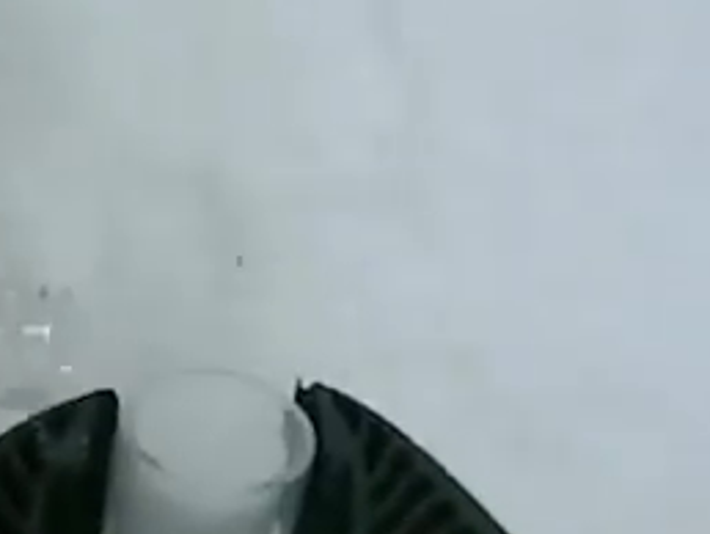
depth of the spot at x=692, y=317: 7.7 inches
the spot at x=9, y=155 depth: 7.1 inches
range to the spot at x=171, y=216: 7.3 inches
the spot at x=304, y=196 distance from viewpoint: 7.2 inches
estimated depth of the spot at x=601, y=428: 8.1 inches
